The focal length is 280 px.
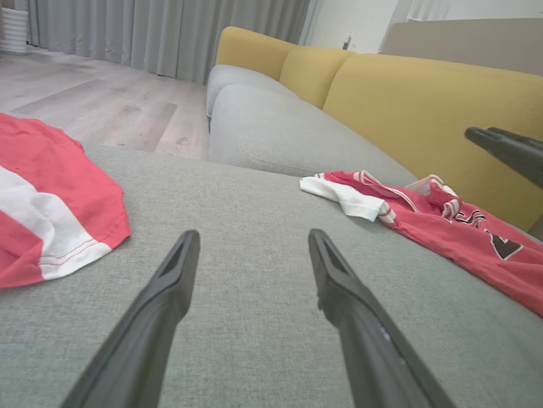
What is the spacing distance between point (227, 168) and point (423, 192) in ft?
1.013

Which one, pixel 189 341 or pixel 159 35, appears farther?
pixel 159 35

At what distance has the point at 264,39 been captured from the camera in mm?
2540

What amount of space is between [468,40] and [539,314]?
4.310 ft

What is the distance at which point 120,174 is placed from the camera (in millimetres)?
297

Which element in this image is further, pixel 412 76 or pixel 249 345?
pixel 412 76

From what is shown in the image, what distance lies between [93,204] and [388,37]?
1.993m

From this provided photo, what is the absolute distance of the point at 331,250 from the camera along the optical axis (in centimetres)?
9.3

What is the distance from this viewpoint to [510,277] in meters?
0.306

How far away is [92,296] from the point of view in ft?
0.531

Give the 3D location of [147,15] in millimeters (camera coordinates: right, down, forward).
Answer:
(-1333, -2028, 2915)

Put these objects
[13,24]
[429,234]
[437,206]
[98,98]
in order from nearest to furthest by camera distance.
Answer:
[429,234], [437,206], [98,98], [13,24]

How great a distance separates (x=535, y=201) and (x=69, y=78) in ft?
9.034

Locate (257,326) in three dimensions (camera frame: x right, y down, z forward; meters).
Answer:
(-0.010, 0.081, 0.180)

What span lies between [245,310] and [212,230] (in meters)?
0.088

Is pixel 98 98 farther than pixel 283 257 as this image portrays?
Yes

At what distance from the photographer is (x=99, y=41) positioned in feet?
9.598

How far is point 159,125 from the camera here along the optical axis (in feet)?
5.338

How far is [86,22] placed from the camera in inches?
110.98

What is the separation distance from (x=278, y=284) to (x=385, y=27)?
79.58 inches

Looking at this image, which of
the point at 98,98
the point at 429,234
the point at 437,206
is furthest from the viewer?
the point at 98,98

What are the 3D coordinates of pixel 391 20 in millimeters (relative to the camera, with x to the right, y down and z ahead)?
(708, -1090, 1704)

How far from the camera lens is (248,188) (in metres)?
0.353
